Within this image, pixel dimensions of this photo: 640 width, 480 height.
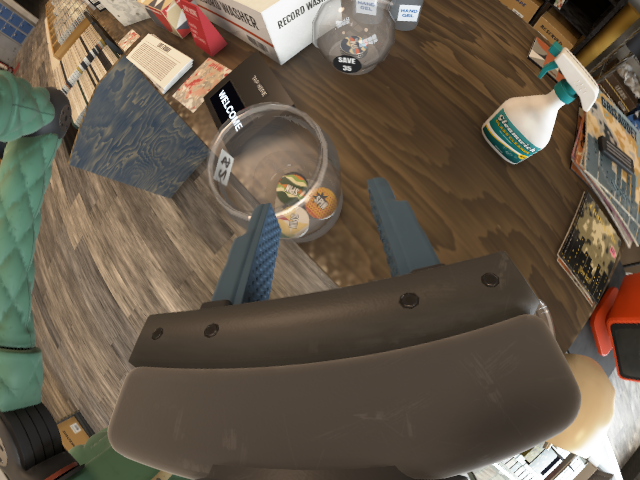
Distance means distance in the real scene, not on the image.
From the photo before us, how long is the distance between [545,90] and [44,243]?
3.618 m

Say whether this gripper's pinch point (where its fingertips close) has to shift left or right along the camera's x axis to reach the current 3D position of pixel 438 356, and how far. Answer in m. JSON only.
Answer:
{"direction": "right", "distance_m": 0.021}

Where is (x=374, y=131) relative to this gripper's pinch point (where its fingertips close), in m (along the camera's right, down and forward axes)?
(0.100, -0.182, 0.321)

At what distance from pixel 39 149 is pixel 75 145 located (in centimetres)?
78.6

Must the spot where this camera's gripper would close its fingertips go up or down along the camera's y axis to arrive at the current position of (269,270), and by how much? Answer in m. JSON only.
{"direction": "down", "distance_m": 0.033}

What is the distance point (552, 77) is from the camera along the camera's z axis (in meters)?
0.428

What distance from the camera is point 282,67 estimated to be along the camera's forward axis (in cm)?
50.1

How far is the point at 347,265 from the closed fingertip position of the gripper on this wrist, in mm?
322

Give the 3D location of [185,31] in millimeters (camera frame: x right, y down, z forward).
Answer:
(-366, -568, 527)

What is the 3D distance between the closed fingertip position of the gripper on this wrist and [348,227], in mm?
320

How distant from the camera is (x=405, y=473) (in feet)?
0.101

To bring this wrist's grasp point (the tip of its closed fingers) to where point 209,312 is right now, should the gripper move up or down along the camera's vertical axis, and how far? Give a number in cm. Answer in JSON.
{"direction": "down", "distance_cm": 4.0}

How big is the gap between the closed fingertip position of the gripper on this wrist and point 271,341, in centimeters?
10.2

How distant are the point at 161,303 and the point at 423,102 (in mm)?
1797

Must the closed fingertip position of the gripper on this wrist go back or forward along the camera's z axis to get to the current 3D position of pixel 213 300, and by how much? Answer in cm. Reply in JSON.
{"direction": "back", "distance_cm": 5.7}

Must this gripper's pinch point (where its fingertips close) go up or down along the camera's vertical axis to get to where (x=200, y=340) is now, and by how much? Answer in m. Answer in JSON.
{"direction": "down", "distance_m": 0.045}

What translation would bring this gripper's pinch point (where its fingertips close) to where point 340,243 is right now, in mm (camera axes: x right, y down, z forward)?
(34, 25, 316)

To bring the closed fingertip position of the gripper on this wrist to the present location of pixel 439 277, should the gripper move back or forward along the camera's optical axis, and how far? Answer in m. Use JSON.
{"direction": "back", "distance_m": 0.090}

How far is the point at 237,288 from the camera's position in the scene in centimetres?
9.7

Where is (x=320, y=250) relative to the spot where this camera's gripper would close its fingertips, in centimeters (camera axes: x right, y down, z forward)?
(0.0, 3.7, 31.9)
